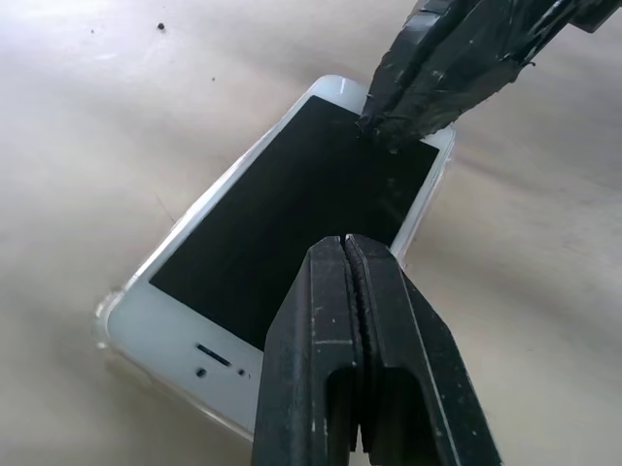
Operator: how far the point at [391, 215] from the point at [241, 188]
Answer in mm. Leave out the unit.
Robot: 50
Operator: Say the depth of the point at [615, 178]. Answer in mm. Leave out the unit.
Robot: 158
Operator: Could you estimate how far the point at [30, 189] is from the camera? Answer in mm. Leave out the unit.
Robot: 121
